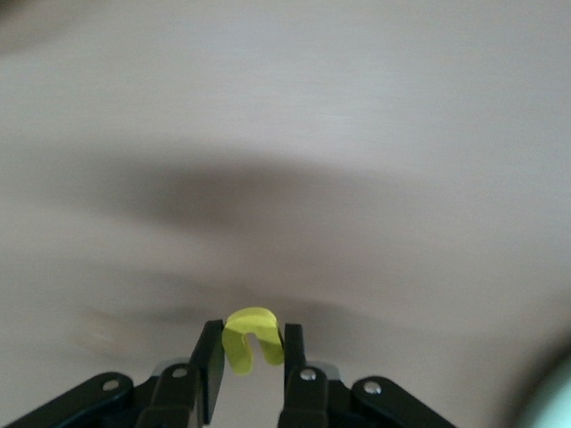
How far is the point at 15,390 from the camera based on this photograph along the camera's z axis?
19.8 cm

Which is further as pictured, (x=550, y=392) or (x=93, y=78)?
(x=550, y=392)

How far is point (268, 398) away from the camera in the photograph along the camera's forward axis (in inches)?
8.03

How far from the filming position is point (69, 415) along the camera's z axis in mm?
94

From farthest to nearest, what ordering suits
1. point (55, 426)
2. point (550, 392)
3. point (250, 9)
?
point (550, 392)
point (250, 9)
point (55, 426)

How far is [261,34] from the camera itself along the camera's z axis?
0.169m

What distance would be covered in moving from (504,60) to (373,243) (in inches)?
4.12

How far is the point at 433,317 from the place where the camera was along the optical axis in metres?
0.198

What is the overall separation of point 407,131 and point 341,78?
0.132 feet

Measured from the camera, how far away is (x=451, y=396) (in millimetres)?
206

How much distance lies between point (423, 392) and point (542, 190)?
0.122 meters

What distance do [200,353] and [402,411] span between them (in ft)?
0.222

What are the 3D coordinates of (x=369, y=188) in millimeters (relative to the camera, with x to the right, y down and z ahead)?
(41, -12, 184)

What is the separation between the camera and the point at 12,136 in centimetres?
17.4

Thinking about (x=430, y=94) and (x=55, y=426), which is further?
(x=430, y=94)

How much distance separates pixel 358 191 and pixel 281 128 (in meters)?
0.048

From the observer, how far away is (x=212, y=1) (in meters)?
0.166

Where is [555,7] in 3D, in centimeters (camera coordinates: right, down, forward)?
(12.3, -9.4, 17.1)

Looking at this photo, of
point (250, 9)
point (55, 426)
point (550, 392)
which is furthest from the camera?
point (550, 392)

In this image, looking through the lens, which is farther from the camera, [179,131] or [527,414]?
[527,414]

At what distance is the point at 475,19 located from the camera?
17.0cm

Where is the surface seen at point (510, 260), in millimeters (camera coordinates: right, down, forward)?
(115, 24, 193)

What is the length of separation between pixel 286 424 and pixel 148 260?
0.124 metres
